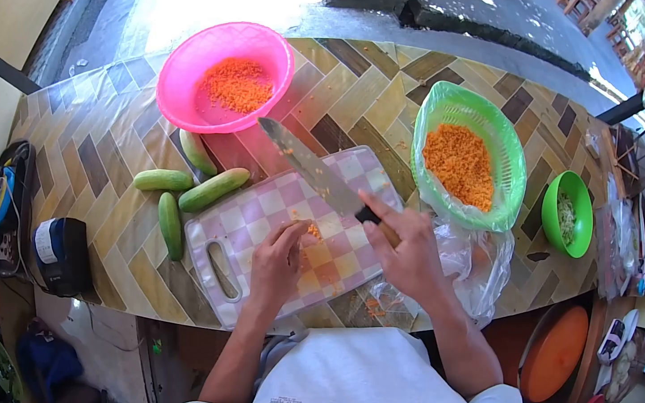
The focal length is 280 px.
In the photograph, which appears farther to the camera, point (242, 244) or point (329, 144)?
point (329, 144)

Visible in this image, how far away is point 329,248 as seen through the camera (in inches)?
17.51

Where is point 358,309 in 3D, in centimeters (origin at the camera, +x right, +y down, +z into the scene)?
(6.4, 18.0, 43.7)

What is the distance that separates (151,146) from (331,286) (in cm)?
43.7

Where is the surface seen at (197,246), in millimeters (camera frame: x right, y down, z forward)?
(-210, 77, 426)

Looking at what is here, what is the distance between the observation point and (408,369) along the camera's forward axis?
0.284 meters

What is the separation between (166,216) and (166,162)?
12.0cm

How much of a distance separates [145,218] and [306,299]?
0.330 meters

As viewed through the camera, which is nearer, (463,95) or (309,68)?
(463,95)

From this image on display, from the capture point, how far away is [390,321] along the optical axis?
0.441 meters

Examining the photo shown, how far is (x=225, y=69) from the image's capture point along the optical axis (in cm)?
50.0

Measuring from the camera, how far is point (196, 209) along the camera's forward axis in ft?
1.428

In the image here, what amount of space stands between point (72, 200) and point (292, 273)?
1.754 ft

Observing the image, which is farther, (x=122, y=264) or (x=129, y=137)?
(x=129, y=137)

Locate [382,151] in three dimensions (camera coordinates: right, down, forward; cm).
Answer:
(11.2, -9.0, 49.3)

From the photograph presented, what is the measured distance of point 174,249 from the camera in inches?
16.13

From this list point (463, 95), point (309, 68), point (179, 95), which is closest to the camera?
point (463, 95)

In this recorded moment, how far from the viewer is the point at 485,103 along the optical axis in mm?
401

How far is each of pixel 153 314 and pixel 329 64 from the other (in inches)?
23.90

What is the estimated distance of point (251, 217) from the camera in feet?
1.450

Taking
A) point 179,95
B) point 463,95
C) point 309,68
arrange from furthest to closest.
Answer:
point 309,68 → point 179,95 → point 463,95

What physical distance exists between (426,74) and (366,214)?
0.413 metres

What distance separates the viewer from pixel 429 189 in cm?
36.5
